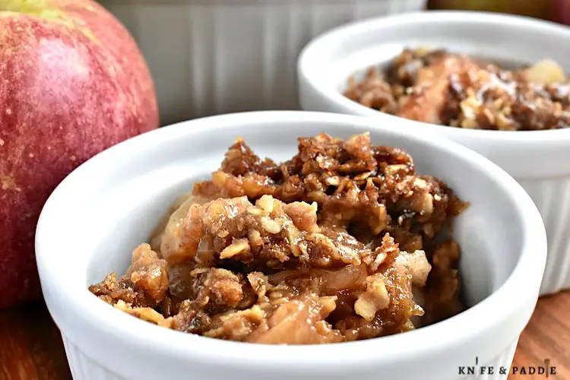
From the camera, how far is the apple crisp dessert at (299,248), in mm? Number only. 182
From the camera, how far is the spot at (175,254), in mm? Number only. 193
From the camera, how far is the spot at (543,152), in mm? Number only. 222
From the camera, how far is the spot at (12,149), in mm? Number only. 204
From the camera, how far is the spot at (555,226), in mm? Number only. 229
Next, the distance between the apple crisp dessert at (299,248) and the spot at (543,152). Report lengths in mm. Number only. 68
